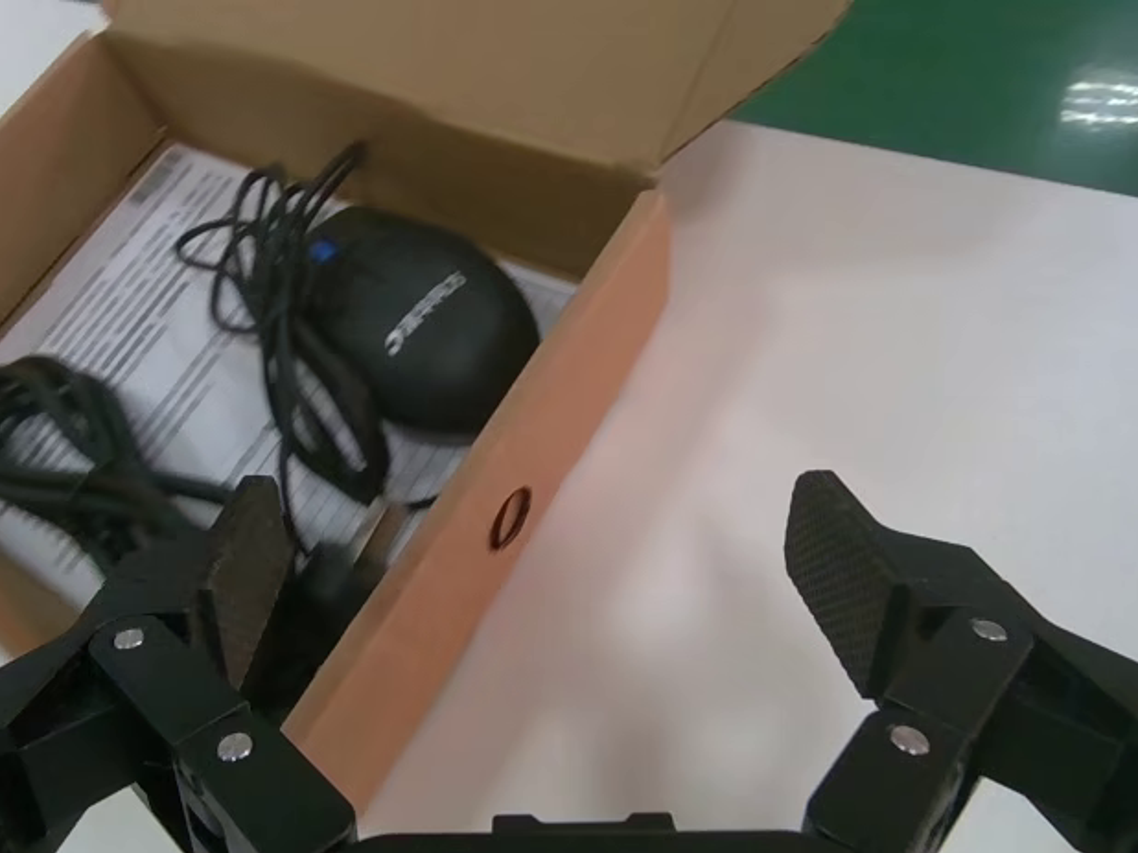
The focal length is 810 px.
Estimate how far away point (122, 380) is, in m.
0.31
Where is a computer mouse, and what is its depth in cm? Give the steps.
Position in the image: (424, 317)
Edge pixels: (350, 365), (491, 258)
Size in the image = sqrt((491 - 350)**2 + (365 - 258)**2) = 177 px
Real size ~ 5.1 cm
Depth = focal length * real size / size in the image = 810 * 5.1 / 177 = 23.3 cm
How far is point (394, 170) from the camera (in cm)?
26.8
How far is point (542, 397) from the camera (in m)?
0.19
